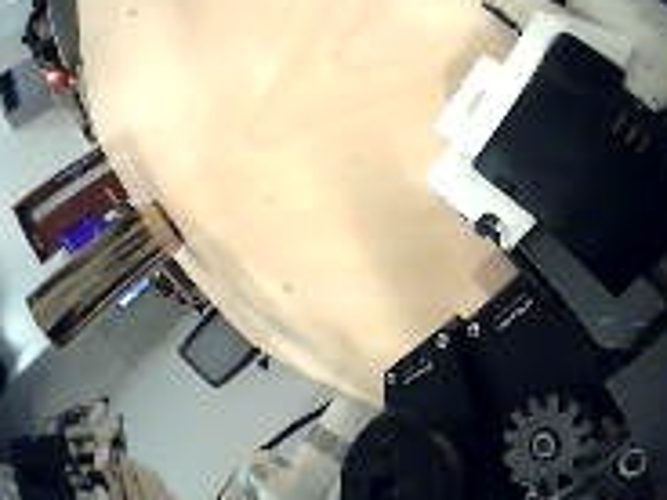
How far is the surface at (x=309, y=320) from me, looking through this camera? A rough figure will do.
=> About 28 centimetres
What's the distance to the surface at (x=132, y=248) from the camera position? A rough figure will do.
=> About 38 centimetres
I'm trying to tell which is farther from the camera, the surface at (x=215, y=99) or the surface at (x=241, y=81).
=> The surface at (x=215, y=99)
Does the surface at (x=193, y=103) lie farther from the camera than the surface at (x=244, y=204)? (yes/no)
=> No
I need the actual distance from the surface at (x=309, y=320) to the surface at (x=241, y=81), not the on-screen one. A rough figure will do.
=> About 23 centimetres
What distance is the surface at (x=473, y=233) from the camera at? A rough figure will do.
=> About 9 centimetres
